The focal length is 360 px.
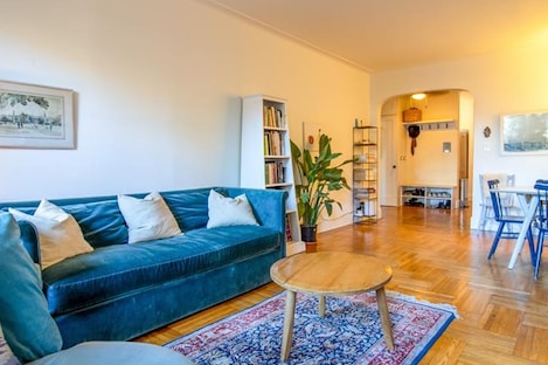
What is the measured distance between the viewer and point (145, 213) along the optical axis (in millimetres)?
2855

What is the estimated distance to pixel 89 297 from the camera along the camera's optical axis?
80.2 inches

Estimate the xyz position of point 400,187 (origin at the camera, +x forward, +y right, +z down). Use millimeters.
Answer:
(8275, 2973, 124)

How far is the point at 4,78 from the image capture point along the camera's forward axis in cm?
256

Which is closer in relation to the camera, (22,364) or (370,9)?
(22,364)

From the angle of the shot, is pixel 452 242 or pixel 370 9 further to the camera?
pixel 452 242

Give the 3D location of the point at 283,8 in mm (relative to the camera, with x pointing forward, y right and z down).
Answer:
(3753, 108, -1790)

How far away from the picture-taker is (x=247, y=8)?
12.5 ft

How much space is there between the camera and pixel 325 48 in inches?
200

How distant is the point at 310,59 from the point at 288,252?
280cm

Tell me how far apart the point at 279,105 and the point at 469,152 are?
6.32 meters

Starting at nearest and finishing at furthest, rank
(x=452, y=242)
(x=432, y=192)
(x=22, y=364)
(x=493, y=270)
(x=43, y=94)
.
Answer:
1. (x=22, y=364)
2. (x=43, y=94)
3. (x=493, y=270)
4. (x=452, y=242)
5. (x=432, y=192)

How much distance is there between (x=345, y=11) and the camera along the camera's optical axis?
3.76 metres

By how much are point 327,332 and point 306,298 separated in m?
0.57

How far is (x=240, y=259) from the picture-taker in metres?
2.85

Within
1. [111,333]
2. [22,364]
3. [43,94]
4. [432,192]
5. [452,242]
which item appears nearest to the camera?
[22,364]

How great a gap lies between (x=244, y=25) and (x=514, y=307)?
376 cm

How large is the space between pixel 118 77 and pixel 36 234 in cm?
169

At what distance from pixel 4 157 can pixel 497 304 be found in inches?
142

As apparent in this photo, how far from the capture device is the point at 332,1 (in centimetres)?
355

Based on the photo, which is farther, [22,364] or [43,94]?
[43,94]

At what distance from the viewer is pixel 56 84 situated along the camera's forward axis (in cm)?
278

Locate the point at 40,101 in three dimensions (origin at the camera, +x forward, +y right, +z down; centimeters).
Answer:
(271, -164, -57)
